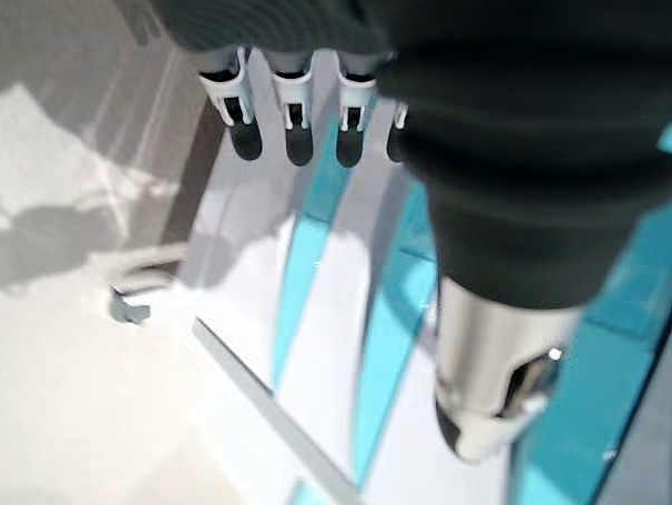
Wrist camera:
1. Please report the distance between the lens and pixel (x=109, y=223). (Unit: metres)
around 0.522 metres
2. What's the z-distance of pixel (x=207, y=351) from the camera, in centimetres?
around 38.7 centimetres
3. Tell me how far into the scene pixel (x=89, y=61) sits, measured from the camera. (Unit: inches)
around 18.7 inches
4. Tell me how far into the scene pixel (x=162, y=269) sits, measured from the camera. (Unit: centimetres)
around 58.7 centimetres
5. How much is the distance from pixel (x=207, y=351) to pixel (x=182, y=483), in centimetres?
around 53.1 centimetres
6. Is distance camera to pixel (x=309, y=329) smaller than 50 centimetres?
yes
